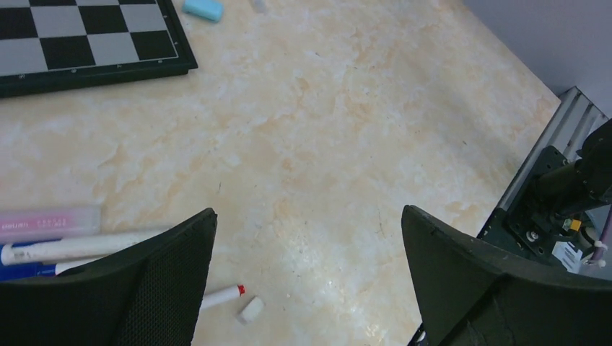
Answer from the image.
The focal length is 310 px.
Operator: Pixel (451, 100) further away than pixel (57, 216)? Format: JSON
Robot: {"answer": true}
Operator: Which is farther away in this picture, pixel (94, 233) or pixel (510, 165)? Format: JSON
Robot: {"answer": "pixel (510, 165)"}
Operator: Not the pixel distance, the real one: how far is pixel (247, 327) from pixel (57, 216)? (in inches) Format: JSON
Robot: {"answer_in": 6.6}
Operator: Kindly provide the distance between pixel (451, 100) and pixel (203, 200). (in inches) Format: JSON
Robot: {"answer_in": 14.9}
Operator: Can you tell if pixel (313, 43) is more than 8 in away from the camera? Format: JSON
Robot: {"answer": true}
